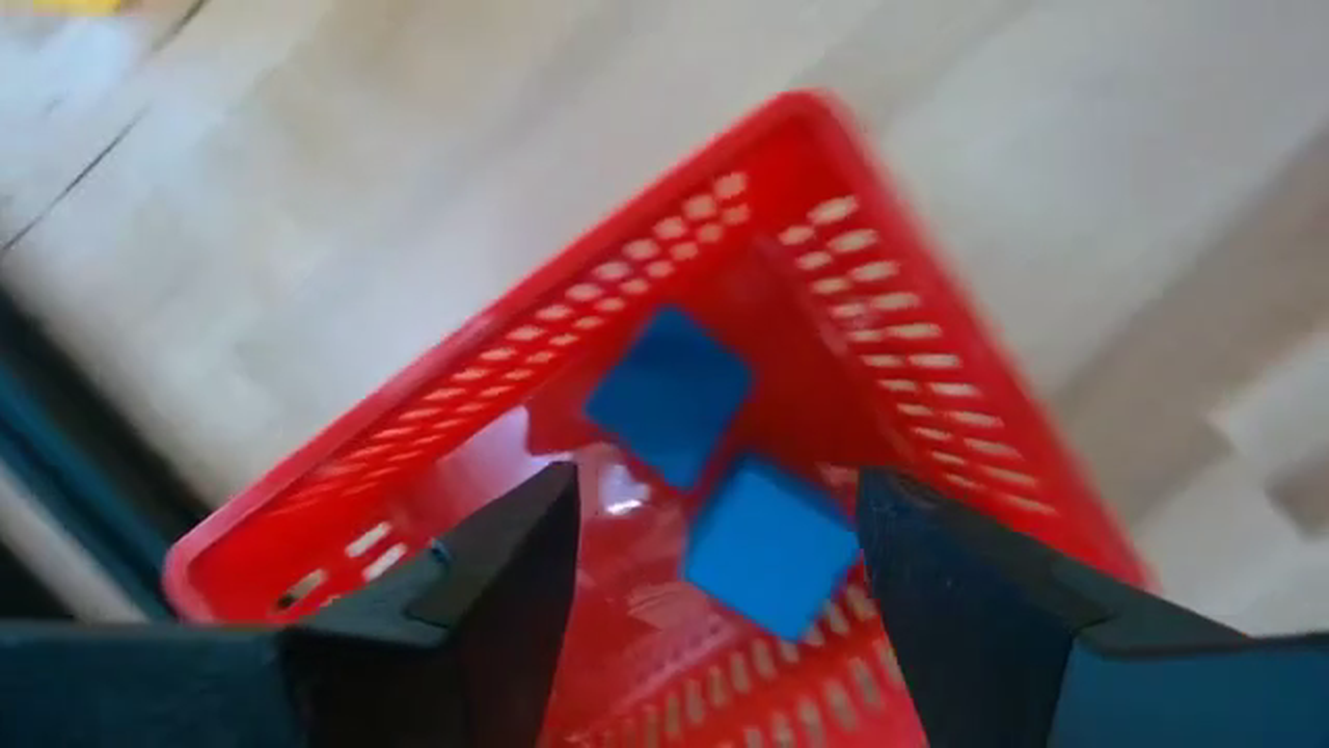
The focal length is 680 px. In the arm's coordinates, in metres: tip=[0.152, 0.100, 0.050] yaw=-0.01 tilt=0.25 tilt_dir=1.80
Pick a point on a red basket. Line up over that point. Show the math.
Red basket: pixel (912, 395)
Going straight down, the gripper lands at: (726, 438)
Gap right in the picture ≈ 0.042 m
Gap up in the picture ≈ 0.010 m
Picture right, in the arm's axes = (cos(yaw), sin(yaw)) = (cos(-0.01), sin(-0.01)) = (1.000, -0.010)
Picture up, in the arm's axes = (-sin(yaw), cos(yaw)) = (0.010, 1.000)
Move = gap right × picture right + gap up × picture up = 0.042 × (1.000, -0.010) + 0.010 × (0.010, 1.000) = (0.042, 0.010) m
Goal = tip + move = (0.152, 0.100) + (0.042, 0.010) = (0.194, 0.110) m
Distance to move = √(0.042² + 0.010²) = 0.043 m
Already lined up (within 0.02 m)? 0.043 ≥ 0.02, so no
